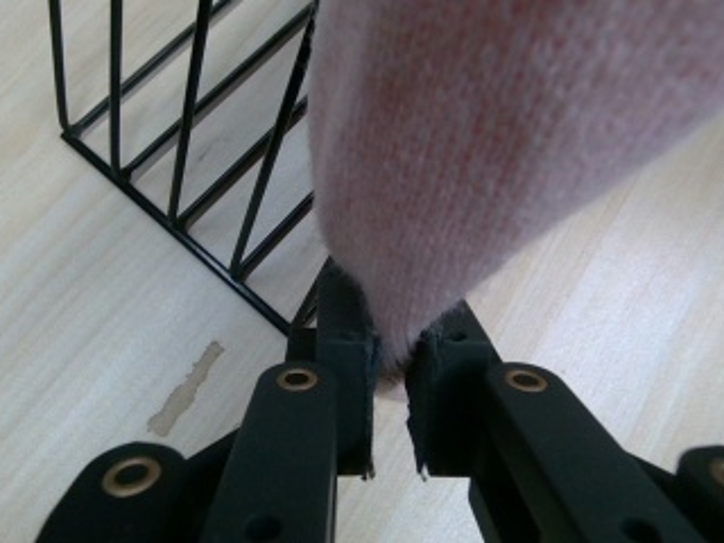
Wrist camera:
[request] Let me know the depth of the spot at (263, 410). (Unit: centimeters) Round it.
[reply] 7 centimeters
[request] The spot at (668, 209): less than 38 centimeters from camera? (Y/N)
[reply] Y
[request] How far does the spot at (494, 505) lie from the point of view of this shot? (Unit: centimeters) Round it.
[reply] 7 centimeters
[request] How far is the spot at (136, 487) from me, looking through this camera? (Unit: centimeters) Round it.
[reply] 5 centimeters
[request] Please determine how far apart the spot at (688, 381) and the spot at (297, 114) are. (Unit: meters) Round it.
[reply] 0.19 meters
